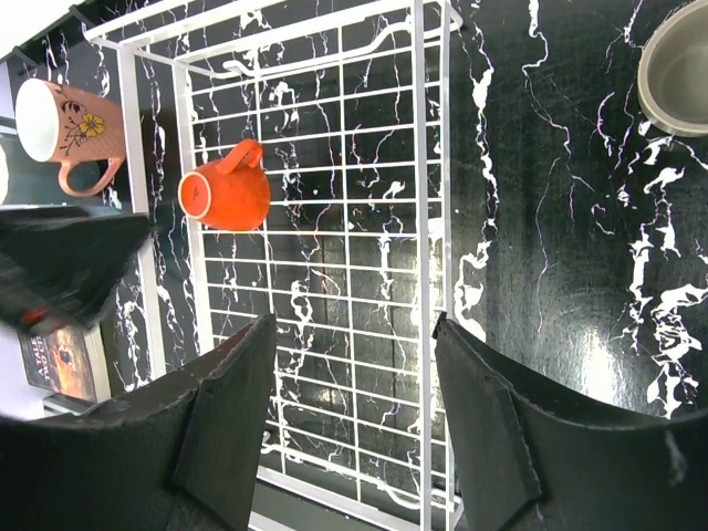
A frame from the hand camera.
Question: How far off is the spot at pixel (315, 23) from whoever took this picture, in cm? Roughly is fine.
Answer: The camera is separated from the spot at pixel (315, 23) by 34 centimetres.

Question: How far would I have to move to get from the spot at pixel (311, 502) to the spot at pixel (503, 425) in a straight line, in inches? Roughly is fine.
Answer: The spot at pixel (311, 502) and the spot at pixel (503, 425) sit about 18 inches from each other.

